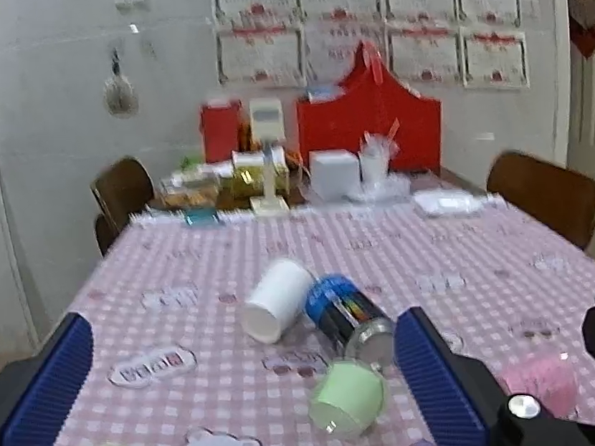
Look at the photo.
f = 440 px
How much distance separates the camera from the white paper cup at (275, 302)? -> 48 centimetres.
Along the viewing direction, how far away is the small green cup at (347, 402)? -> 32 centimetres.
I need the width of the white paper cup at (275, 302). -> 6 centimetres.
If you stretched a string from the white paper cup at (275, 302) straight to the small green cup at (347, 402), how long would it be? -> 17 centimetres.
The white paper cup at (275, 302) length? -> 10 centimetres.
